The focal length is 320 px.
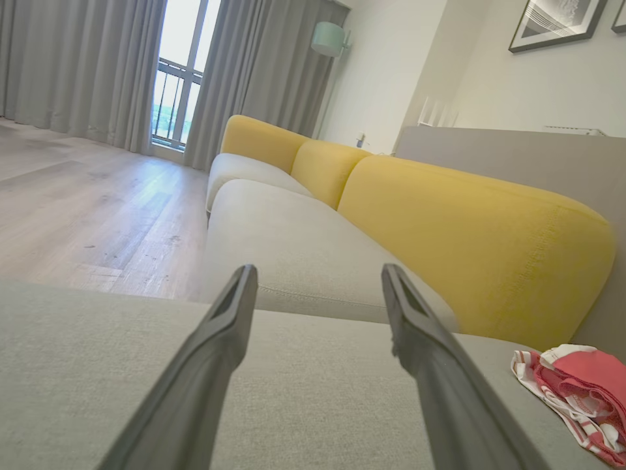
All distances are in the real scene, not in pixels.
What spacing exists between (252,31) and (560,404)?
12.143ft

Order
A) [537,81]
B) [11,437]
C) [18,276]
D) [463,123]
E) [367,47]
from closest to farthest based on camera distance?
[11,437], [18,276], [537,81], [463,123], [367,47]

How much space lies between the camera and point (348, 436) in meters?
0.243

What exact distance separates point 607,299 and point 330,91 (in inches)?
124.04

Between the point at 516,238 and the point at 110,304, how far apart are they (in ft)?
2.574

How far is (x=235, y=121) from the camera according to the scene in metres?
2.685

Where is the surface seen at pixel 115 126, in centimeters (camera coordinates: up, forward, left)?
(104.8, 311.2, 192.0)

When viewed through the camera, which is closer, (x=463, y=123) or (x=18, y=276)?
(x=18, y=276)

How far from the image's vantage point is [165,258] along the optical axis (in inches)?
50.44

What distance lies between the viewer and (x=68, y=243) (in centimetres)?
114.8

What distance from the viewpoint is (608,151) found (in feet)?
2.774

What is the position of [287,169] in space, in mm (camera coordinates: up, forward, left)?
(555, 2740, 214)

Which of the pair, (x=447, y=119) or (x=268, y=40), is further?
(x=268, y=40)

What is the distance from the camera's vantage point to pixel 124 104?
10.157 ft

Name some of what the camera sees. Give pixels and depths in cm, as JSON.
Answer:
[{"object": "garment", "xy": [604, 397], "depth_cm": 33.4}, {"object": "yellow backrest", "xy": [473, 242], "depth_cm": 82.2}]

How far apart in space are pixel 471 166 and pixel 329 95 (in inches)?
96.32

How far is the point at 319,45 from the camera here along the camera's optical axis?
297.8 cm

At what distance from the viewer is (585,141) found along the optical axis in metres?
0.910
